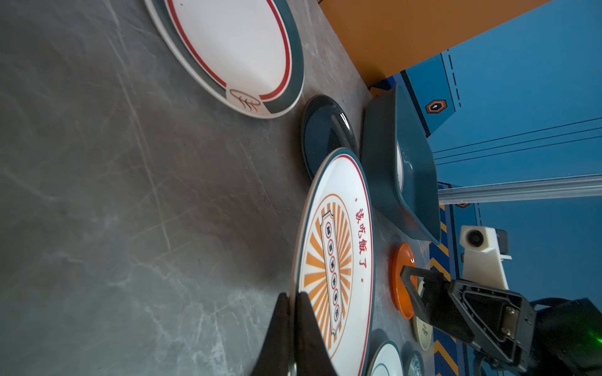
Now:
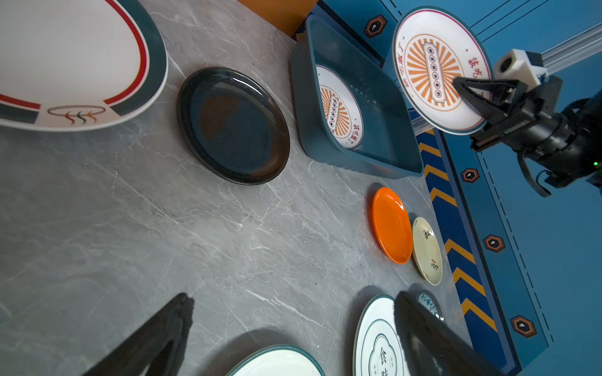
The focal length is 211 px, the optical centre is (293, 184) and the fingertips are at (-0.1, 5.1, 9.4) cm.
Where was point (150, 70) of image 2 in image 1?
[289, 83]
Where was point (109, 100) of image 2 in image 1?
[262, 96]
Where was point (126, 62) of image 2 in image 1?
[275, 69]
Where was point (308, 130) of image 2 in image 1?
[370, 167]
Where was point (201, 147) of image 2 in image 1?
[305, 157]
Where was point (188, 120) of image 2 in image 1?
[303, 133]
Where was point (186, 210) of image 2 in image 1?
[283, 206]
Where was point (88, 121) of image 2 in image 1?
[252, 109]
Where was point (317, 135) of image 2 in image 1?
[379, 175]
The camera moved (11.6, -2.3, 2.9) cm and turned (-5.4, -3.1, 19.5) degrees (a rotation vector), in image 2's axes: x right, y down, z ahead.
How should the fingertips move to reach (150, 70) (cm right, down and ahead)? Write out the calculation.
In image 1: (289, 83)
Lens distortion: small
Corrected for the turn = (289, 83) rotated by (5.4, 3.1, -19.5) degrees = (262, 64)
Shift in x = 262 - 150 = 112 px
Pixels from centre = 262 - 293 = -31 px
Depth = (focal length * move right - pixels from centre * move ahead) / shift = (211 * 11.6 - (-31) * 2.9) / 112 = (2447.6 - (-89.9)) / 112 = 2537.5 / 112 = 22.7 cm
Right of the camera ~ -15.4 cm
Down from the camera ~ -11.4 cm
Offset = (right, down, depth) - fingertips = (-15.4, -11.4, 22.7) - (-0.1, 5.1, 9.4) = (-15.3, -16.5, 13.3) cm
If I closed now, would that point be between the fingertips? no
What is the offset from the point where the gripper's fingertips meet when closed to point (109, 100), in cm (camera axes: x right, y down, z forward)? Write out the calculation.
In image 1: (262, 96)
Lens distortion: small
Corrected for the turn = (262, 96) rotated by (5.4, 3.1, -19.5) degrees = (241, 87)
Shift in x = 241 - 109 = 132 px
Pixels from centre = 241 - 293 = -52 px
Depth = (focal length * move right - pixels from centre * move ahead) / shift = (211 * 11.6 - (-52) * 2.9) / 132 = (2447.6 - (-150.8)) / 132 = 2598.4 / 132 = 19.7 cm
Right of the camera ~ -17.2 cm
Down from the camera ~ -7.4 cm
Offset = (right, down, depth) - fingertips = (-17.2, -7.4, 19.7) - (-0.1, 5.1, 9.4) = (-17.1, -12.5, 10.3) cm
If I closed now, would that point be between the fingertips? no
